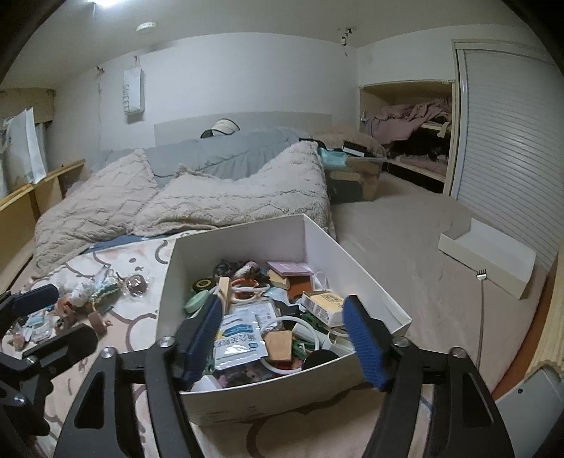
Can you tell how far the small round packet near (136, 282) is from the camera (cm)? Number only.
38.6
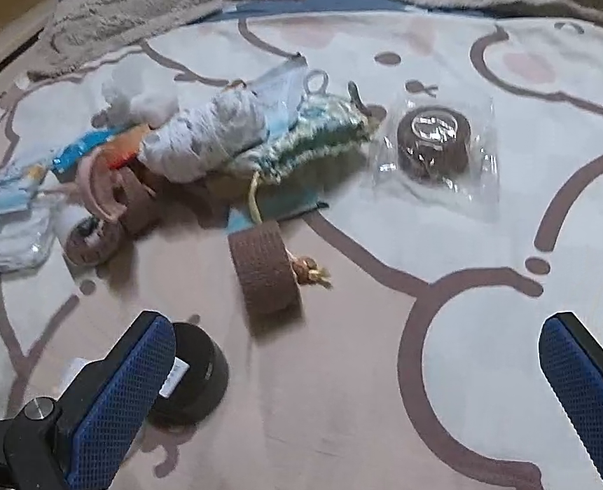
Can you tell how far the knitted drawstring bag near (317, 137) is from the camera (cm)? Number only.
23.8
